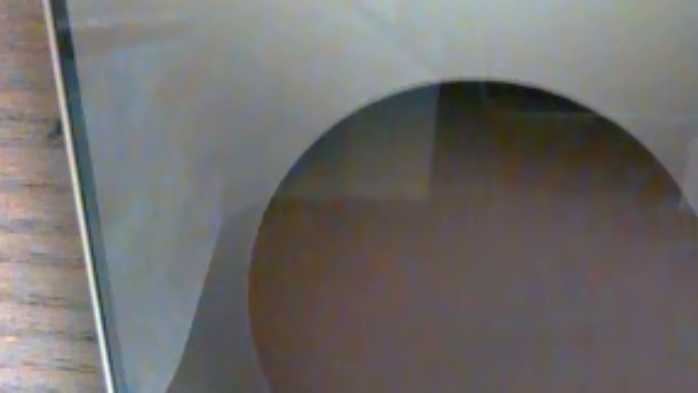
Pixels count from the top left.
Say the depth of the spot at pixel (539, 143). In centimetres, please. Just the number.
7.2
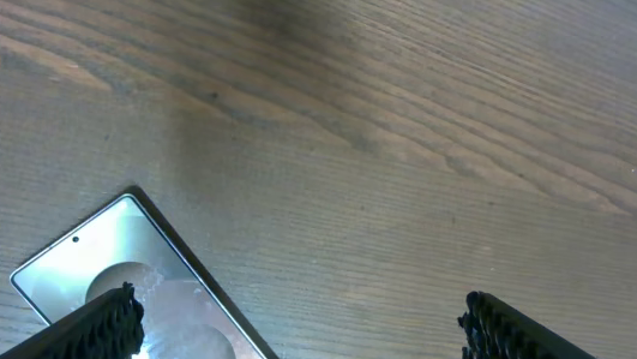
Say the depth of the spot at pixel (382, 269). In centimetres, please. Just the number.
28.5
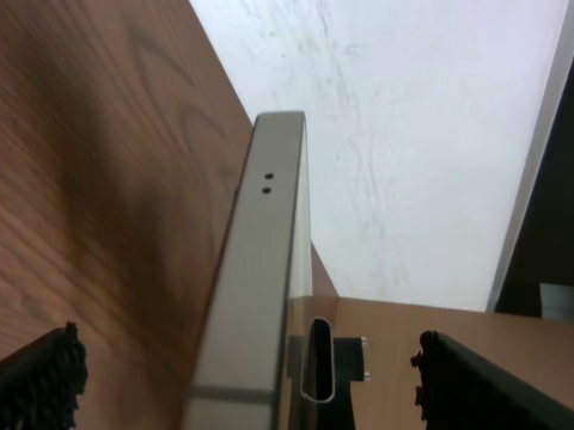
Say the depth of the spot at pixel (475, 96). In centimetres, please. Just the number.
46.5
